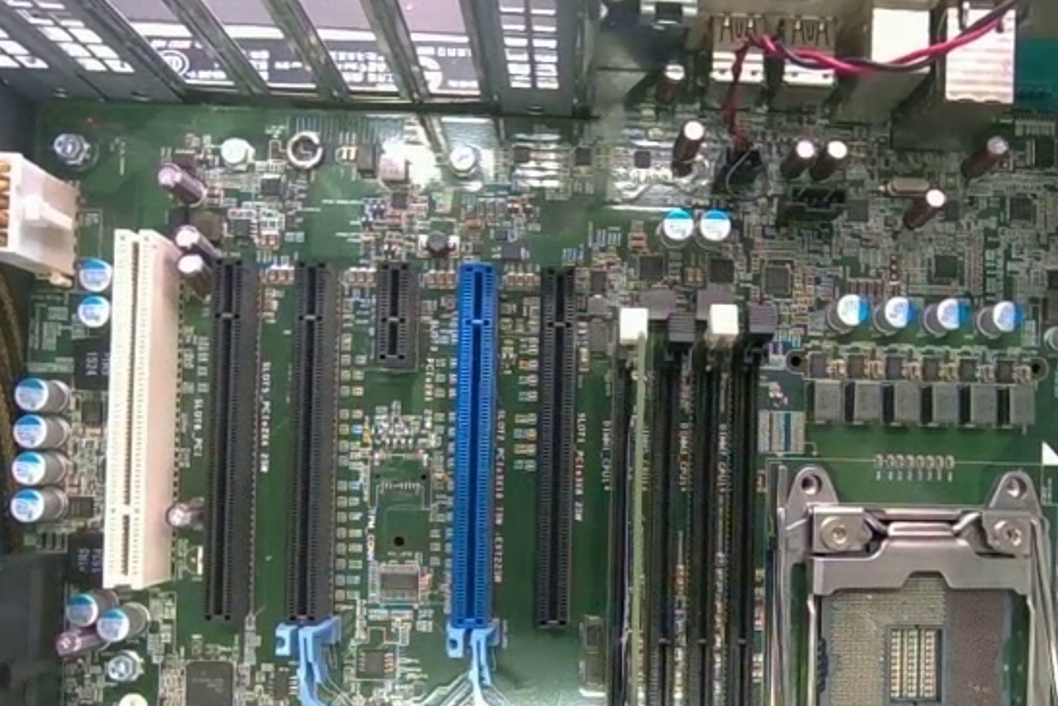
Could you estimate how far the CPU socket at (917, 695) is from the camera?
Depth: 20.0 cm.

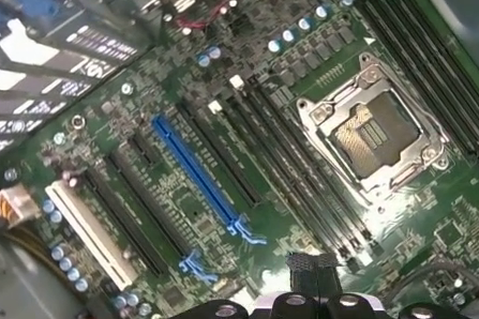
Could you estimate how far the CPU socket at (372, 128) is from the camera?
Depth: 30.3 cm.

